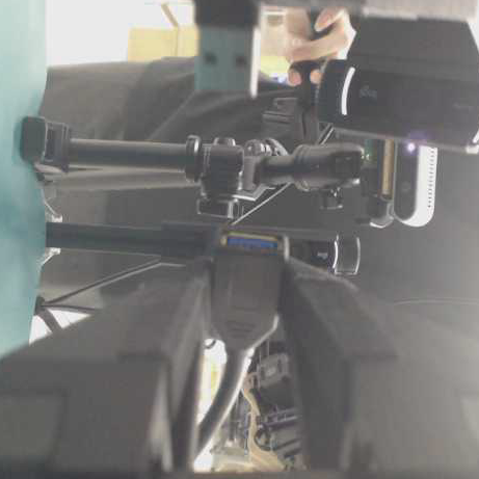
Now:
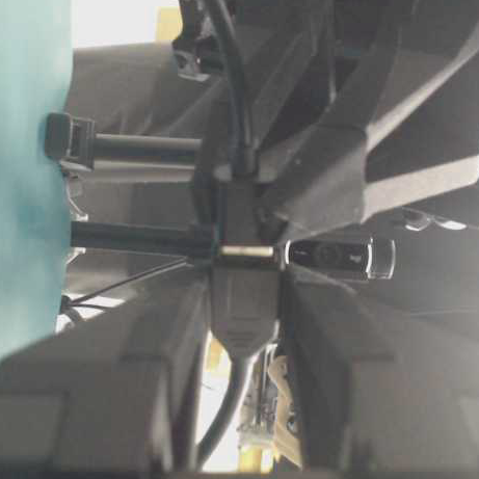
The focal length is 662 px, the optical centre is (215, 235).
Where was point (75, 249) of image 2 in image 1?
[50, 250]
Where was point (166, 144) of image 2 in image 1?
[141, 147]
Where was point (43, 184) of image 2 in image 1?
[18, 185]
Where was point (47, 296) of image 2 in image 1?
[22, 296]
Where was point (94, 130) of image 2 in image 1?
[68, 135]
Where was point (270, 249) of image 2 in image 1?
moved
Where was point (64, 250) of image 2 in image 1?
[40, 251]
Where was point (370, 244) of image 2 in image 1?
[336, 242]
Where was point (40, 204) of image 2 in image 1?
[15, 205]
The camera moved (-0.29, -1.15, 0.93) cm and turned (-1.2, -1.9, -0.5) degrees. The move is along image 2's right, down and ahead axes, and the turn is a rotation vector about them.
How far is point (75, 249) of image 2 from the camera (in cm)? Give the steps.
Same point in image 1: (50, 250)
Lens distortion: small
With the camera's turn undone = (50, 250) rotated by (1.2, 1.9, 0.5) degrees = (73, 235)
Parallax in y = 235 - 249 = -14 px
Pixels from centre = 235 - 235 = 0 px
Depth = (focal length * move down - pixels from centre * move ahead) / parallax = (662 * (-1.15) - 0 * 0.93) / (-14) = (-761.3 - 0) / (-14) = -761.3 / (-14) = 54.4 cm
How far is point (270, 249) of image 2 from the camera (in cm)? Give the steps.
Same point in image 1: it moved, so can't triangulate
Depth by eye ≈ 15.7 cm
